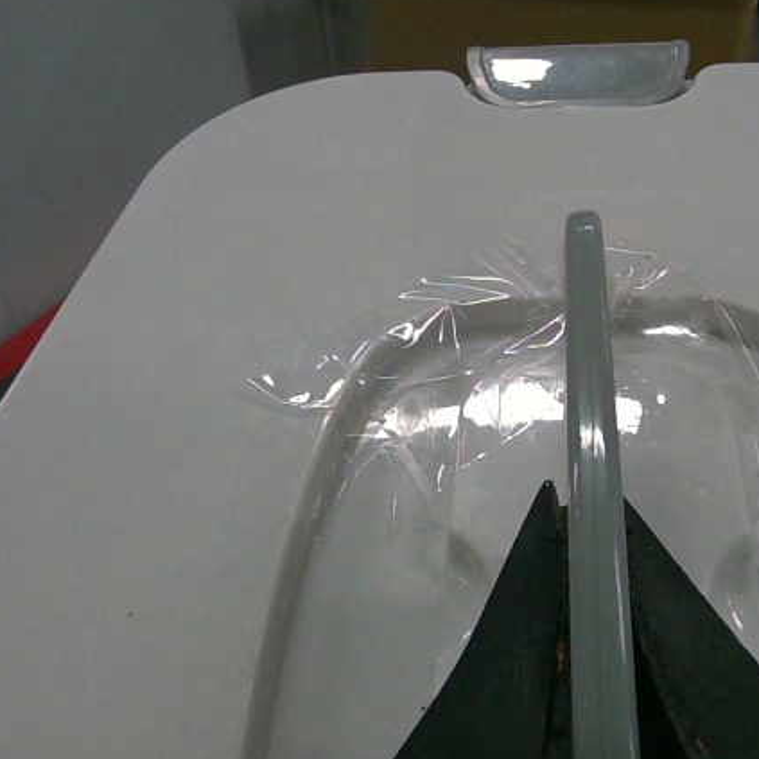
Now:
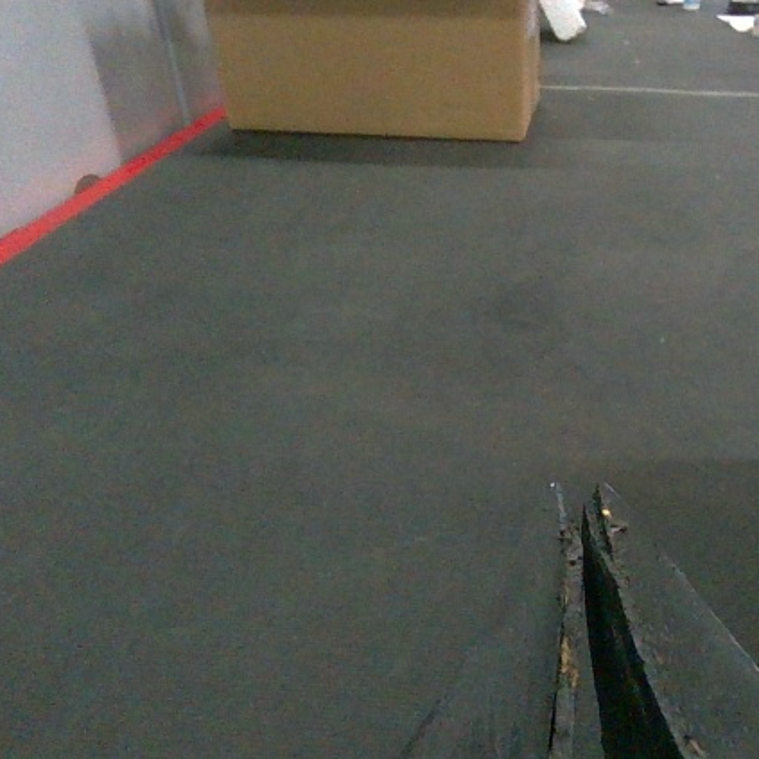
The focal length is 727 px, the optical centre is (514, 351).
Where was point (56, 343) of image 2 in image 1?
hidden
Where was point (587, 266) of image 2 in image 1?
out of view
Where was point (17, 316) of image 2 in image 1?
hidden
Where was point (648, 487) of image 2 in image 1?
out of view
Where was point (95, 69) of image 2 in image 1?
[242, 53]
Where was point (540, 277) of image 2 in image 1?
hidden
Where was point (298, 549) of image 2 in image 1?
out of view
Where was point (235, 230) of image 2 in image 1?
hidden
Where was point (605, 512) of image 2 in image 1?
on the gripper
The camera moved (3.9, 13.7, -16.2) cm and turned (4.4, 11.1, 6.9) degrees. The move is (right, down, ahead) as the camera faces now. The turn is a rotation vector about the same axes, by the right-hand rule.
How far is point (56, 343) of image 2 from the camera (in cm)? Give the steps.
Match in image 1: hidden, so can't triangulate
Depth ~ 60.5 cm
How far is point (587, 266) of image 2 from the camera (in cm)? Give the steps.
Match in image 1: out of view, so can't triangulate
Depth ~ 73.6 cm
